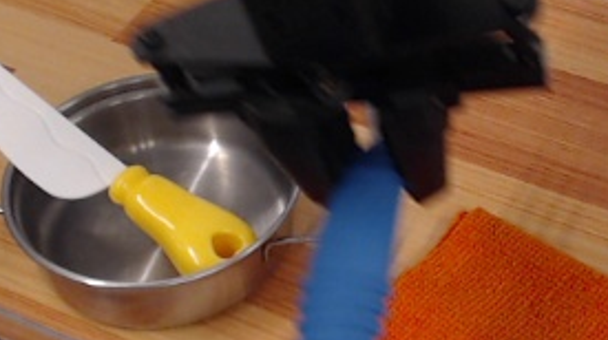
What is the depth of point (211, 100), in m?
0.350
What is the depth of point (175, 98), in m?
0.350
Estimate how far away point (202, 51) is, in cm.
33.1
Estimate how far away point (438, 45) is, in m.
0.336
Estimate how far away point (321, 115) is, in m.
0.361
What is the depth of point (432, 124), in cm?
33.7
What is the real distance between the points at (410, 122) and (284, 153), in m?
0.037
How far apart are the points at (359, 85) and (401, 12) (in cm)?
2.6
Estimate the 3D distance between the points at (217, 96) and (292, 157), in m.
0.025
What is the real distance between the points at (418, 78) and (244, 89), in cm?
4.5
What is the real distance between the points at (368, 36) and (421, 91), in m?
0.022
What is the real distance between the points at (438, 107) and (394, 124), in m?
0.013
